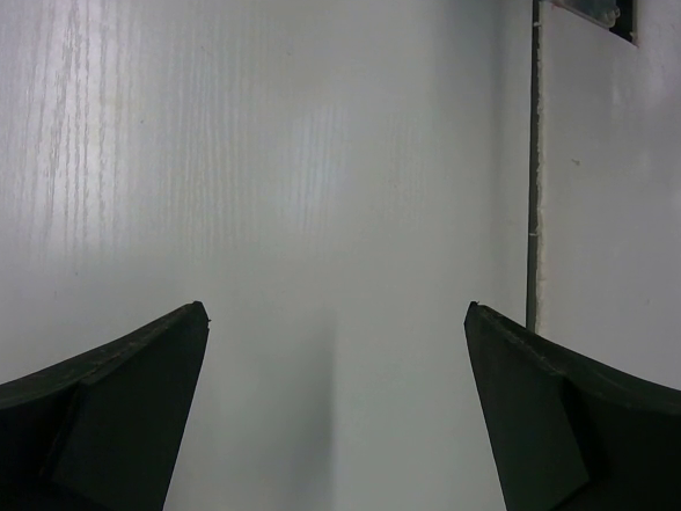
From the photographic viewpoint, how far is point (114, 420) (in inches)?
3.73

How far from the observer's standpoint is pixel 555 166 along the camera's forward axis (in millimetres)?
348

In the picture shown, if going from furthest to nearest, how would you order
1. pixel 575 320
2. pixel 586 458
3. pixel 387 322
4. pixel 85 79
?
pixel 575 320 > pixel 387 322 > pixel 85 79 > pixel 586 458

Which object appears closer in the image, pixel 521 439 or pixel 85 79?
pixel 521 439

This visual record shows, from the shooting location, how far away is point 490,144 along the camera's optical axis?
0.323 metres

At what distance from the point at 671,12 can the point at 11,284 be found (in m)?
0.579

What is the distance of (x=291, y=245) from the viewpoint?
25.0 centimetres

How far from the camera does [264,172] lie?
24.4 centimetres

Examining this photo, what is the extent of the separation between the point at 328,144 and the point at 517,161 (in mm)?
158

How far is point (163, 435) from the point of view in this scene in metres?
0.119

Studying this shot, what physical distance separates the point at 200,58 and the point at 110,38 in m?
0.040

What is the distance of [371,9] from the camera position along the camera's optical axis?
0.910ft

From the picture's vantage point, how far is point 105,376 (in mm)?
92

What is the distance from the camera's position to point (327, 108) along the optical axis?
10.33 inches

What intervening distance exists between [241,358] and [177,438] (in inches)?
4.24

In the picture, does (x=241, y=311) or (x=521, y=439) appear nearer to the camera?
(x=521, y=439)

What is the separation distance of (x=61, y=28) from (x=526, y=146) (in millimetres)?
299

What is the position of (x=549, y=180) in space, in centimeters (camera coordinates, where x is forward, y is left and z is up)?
(34.5, -16.2, 5.8)

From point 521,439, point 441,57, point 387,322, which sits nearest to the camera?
point 521,439

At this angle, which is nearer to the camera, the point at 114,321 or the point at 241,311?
the point at 114,321

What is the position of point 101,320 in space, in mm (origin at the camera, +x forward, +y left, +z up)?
(207, 108, -29)

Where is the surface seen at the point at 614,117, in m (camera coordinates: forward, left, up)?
(0.387, -0.239, 0.120)
